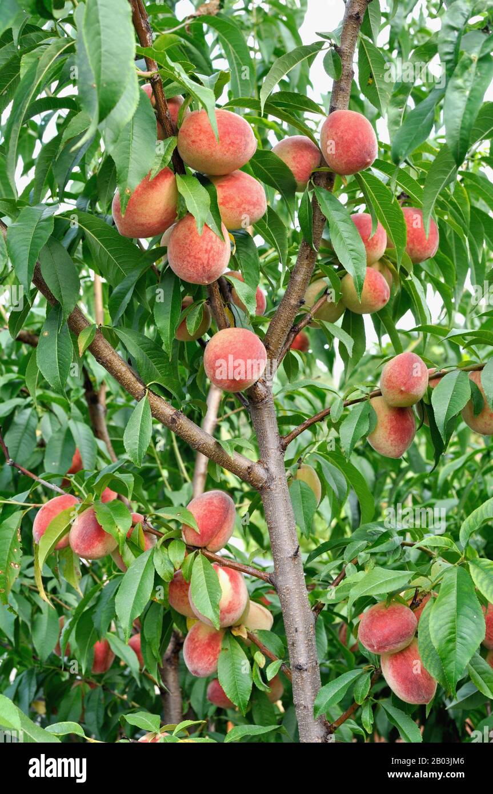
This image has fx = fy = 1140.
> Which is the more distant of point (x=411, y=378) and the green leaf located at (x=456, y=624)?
It's point (x=411, y=378).
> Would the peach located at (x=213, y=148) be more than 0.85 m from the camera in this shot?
Yes
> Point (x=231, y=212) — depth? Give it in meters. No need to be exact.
Looks like 1.17 m.
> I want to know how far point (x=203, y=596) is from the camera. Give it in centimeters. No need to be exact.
About 116 cm.
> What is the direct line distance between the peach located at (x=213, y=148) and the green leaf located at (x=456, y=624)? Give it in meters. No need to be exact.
The distance is about 0.50 m.
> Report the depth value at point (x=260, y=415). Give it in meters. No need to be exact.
It's about 1.27 m away.
